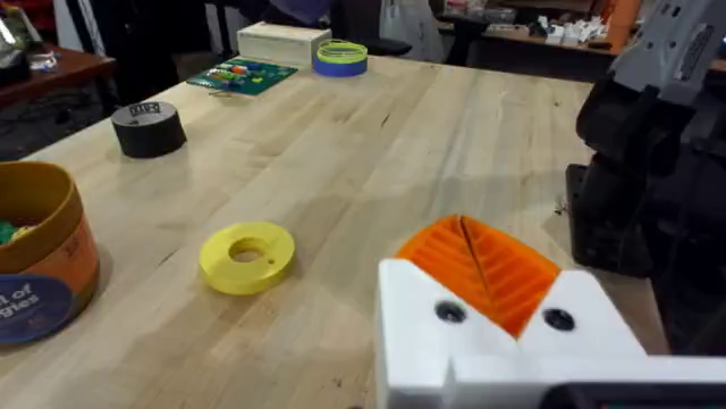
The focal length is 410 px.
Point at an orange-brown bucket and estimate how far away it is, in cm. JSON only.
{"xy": [49, 259], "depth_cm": 30.7}
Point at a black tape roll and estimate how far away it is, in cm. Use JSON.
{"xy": [148, 123], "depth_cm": 56.1}
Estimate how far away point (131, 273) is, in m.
0.395
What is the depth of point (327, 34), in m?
0.947
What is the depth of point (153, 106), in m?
0.605
